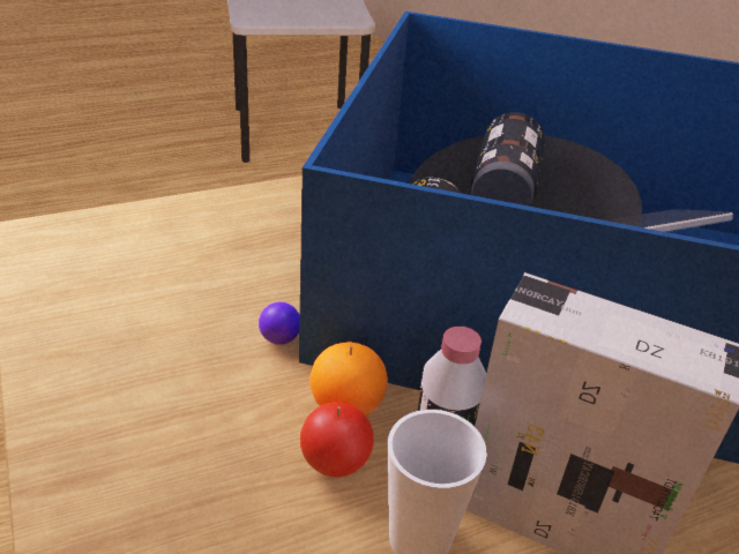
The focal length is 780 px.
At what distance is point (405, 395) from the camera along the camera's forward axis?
29.23 inches

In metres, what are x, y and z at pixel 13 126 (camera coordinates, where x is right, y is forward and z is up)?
(-1.220, 2.672, 0.516)

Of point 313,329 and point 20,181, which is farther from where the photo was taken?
point 20,181

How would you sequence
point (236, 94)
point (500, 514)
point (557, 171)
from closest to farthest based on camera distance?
point (500, 514) → point (557, 171) → point (236, 94)

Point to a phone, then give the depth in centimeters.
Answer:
(674,219), 77.0 centimeters

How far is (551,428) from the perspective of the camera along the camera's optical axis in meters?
0.55

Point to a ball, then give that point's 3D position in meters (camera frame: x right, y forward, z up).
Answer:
(280,323), at (-0.087, 0.758, -0.045)

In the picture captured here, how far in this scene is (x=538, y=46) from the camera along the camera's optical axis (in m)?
0.92

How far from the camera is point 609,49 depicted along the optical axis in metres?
0.90

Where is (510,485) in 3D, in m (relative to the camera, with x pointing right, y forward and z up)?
(0.109, 0.602, -0.161)

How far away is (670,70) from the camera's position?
2.957ft

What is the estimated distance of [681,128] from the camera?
3.075 feet

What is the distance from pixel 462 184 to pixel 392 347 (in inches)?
10.99

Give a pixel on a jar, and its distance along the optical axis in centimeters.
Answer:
(509, 159), 81.2 centimeters

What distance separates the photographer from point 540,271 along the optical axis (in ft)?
2.08

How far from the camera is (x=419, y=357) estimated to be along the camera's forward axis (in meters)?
0.72

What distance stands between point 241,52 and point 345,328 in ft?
5.96

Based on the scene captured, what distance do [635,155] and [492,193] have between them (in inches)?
10.27

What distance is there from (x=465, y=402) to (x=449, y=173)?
0.38 meters

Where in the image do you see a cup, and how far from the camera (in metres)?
[434, 461], 0.602 metres
